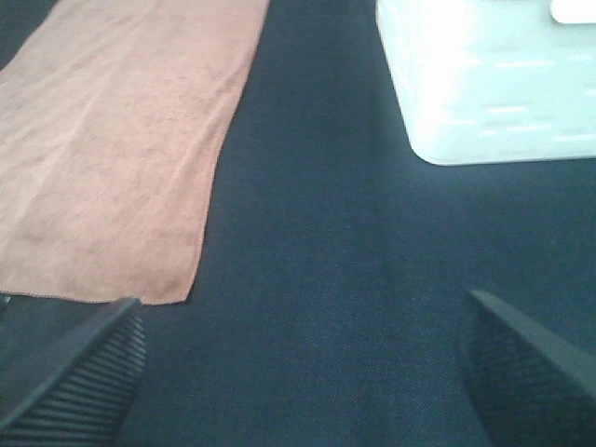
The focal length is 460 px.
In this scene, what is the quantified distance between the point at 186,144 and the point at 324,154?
0.151 metres

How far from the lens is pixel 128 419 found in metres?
0.339

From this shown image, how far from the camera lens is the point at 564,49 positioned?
31.4cm

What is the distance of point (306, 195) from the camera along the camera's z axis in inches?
17.76

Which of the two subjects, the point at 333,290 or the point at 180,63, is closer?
the point at 333,290

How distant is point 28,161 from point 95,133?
0.073 meters

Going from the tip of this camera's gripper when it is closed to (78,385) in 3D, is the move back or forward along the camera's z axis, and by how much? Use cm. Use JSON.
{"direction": "back", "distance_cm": 3.2}

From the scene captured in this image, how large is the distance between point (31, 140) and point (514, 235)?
50.5cm

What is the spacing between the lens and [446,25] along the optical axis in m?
0.309

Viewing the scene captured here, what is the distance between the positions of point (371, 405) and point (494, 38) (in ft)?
0.863

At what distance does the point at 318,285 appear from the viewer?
1.283ft

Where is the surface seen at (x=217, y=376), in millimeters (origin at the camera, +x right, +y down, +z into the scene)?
(-61, 127, 351)

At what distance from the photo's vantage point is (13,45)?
0.635 metres

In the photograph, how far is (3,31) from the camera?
658mm

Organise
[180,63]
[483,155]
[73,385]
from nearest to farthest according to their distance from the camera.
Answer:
[73,385] < [483,155] < [180,63]

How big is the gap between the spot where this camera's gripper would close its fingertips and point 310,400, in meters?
0.241

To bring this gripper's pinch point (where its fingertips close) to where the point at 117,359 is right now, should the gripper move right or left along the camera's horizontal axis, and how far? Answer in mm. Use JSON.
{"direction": "left", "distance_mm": 40}

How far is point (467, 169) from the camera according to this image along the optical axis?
17.78 inches

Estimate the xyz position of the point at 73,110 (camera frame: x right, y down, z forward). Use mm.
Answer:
(-262, -113, 548)

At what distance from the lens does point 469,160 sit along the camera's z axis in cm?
44.1

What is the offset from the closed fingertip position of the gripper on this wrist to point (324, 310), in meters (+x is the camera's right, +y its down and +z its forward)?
(0.021, 0.052, 0.257)

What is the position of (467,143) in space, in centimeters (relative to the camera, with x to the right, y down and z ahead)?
(15.0, -5.6, 41.4)

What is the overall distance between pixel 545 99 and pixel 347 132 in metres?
0.196

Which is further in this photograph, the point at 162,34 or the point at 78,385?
the point at 162,34

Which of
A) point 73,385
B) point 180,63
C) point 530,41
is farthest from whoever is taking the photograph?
point 180,63

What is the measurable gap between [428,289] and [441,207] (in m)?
0.086

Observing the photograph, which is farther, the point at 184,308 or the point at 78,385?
the point at 184,308
